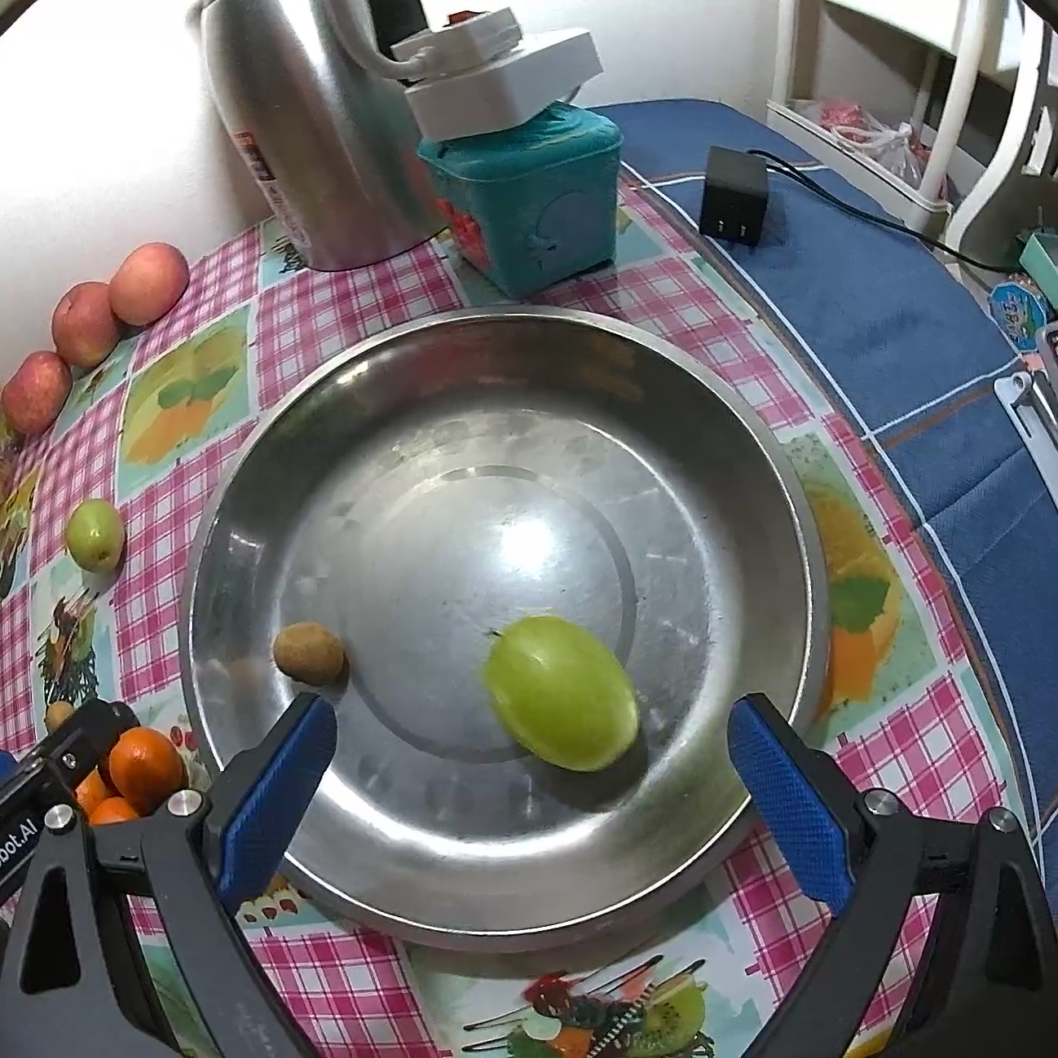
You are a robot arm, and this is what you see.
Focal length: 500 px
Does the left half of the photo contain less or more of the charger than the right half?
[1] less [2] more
1
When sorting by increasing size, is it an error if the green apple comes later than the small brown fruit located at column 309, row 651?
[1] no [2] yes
1
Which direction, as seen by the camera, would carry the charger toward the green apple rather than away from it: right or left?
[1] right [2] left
2
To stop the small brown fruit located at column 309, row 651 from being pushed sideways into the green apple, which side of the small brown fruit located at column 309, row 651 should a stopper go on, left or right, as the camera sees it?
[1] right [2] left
1
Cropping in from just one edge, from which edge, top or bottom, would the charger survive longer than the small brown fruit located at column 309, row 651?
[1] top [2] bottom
2
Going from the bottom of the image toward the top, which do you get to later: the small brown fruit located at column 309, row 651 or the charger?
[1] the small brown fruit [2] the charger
2
